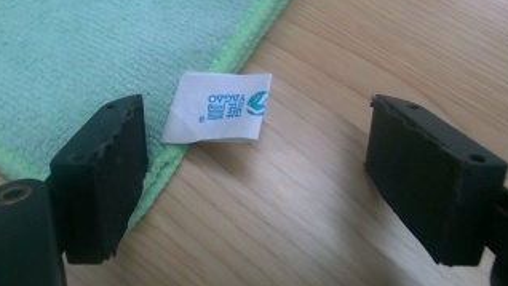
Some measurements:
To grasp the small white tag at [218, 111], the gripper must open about 0.025 m.
